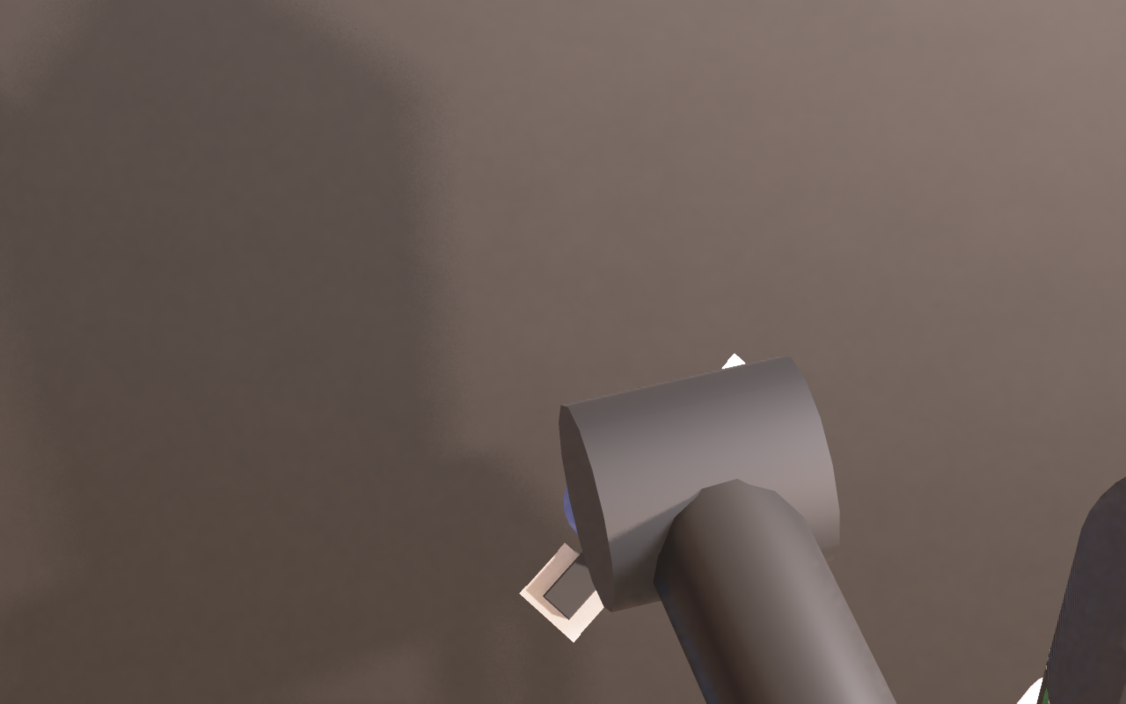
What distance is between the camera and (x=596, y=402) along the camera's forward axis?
0.765 metres

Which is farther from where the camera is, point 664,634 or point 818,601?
point 664,634

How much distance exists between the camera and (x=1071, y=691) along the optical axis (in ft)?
3.086

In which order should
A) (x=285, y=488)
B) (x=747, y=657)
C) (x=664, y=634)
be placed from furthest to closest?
1. (x=664, y=634)
2. (x=285, y=488)
3. (x=747, y=657)

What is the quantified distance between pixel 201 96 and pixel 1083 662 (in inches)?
25.34

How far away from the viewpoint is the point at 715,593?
0.730m

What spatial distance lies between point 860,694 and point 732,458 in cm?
8.0

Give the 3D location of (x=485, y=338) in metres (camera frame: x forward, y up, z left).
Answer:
(1.555, 0.008, 0.044)

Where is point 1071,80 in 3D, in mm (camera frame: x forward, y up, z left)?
(1353, 132, -248)

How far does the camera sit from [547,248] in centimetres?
148.6

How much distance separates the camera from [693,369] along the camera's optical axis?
156.5 centimetres

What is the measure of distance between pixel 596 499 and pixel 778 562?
0.175 ft

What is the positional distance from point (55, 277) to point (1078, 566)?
2.556 feet

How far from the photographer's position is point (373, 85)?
139.0 centimetres

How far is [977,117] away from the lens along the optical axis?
1379 mm

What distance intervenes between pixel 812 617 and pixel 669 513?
5.2cm

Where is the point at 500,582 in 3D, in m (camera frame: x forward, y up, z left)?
(1.764, -0.146, 0.039)

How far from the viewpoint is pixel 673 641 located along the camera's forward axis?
1809 millimetres

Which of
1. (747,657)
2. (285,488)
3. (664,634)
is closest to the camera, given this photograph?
(747,657)

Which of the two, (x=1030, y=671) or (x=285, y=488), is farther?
(x=1030, y=671)

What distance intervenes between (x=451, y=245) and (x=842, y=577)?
15.40 inches

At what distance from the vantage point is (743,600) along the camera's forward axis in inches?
28.52
